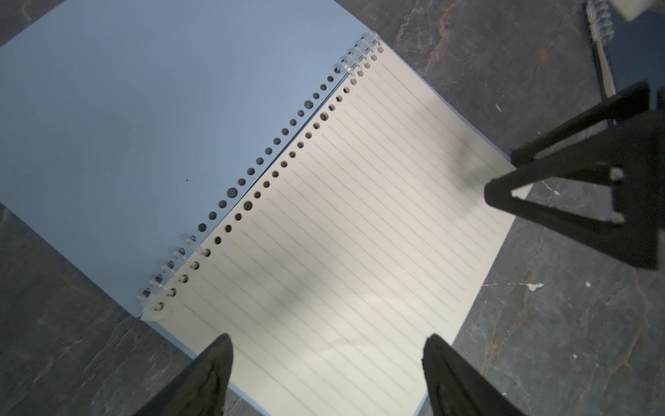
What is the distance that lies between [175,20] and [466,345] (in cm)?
31.9

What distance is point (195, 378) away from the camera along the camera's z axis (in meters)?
0.069

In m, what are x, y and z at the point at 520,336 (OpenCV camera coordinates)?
(0.150, 0.093, 0.183)

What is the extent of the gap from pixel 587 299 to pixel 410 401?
17.6 centimetres

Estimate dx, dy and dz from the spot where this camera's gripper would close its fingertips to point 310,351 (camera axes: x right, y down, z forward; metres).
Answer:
(-0.013, 0.038, 0.061)

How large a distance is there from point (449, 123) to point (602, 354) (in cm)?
22.0

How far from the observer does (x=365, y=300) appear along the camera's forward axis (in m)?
0.167

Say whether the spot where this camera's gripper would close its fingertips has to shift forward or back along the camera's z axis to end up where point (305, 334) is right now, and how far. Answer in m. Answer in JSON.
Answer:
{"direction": "forward", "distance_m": 0.062}

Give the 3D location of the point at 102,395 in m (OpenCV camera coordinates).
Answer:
(-0.132, 0.100, 0.134)

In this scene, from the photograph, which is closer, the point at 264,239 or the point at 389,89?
the point at 264,239

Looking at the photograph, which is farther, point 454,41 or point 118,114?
point 454,41

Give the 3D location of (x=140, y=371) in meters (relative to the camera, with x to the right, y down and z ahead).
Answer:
(-0.114, 0.090, 0.139)

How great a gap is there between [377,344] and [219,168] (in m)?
0.161

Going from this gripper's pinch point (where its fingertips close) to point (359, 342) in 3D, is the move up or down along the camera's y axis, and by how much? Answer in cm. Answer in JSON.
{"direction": "down", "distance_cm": 3.6}

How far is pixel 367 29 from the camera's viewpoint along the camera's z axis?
0.206 metres

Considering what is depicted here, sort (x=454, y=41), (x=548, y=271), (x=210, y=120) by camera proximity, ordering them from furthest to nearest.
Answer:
(x=454, y=41)
(x=548, y=271)
(x=210, y=120)

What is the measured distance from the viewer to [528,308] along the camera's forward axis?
18.8 centimetres

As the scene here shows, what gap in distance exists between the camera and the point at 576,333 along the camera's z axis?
0.628ft

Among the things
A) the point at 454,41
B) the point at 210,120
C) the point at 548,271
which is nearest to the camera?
the point at 210,120

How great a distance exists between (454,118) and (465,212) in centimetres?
7.9

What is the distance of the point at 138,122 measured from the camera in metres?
0.162

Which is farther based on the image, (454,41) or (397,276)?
(454,41)

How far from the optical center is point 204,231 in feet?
0.516

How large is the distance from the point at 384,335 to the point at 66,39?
296mm

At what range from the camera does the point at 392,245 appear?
177mm

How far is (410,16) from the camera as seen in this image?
0.714ft

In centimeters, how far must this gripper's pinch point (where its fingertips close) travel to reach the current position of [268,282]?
7.6
